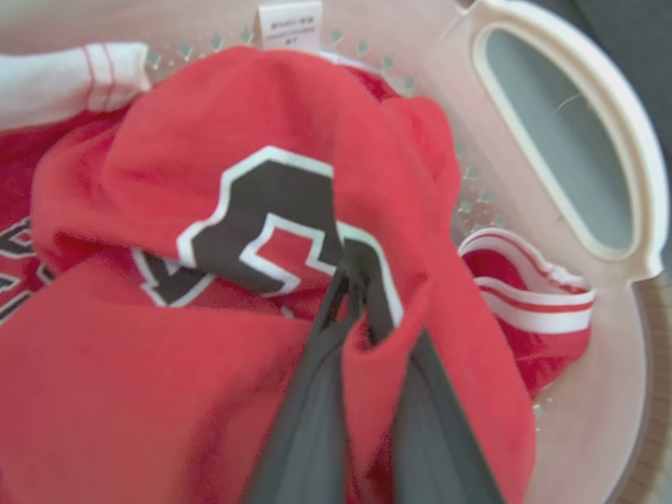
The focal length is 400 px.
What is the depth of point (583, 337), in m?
0.15
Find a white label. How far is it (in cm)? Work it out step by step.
Pixel: (288, 20)
Endpoints: (260, 22), (320, 26)
Apparent span = sqrt((320 - 260)**2 + (26 - 22)**2) = 60 px
Physical span ~ 2.6 cm
Depth = focal length * physical span / apparent span = 400 * 2.6 / 60 = 17.3 cm
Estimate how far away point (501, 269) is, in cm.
17.1
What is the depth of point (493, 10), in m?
0.13
